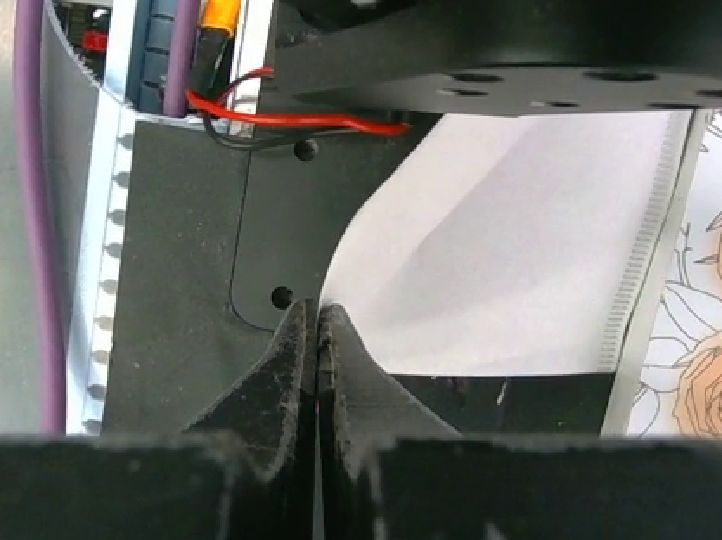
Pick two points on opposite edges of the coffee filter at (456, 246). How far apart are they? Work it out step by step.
Real size ≈ 8.5 cm
Endpoints: (337, 249), (654, 242)
Apparent size = √((654 - 337)² + (249 - 242)²) = 317 px
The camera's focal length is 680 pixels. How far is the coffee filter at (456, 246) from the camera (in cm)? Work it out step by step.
Distance = focal length × real size / apparent size = 680 × 8.5 / 317 = 18.2 cm
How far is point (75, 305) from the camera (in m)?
0.20
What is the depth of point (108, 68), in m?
0.19
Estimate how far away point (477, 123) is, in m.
0.17
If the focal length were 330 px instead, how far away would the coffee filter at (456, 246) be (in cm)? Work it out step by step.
Distance = focal length × real size / apparent size = 330 × 8.5 / 317 = 8.8 cm
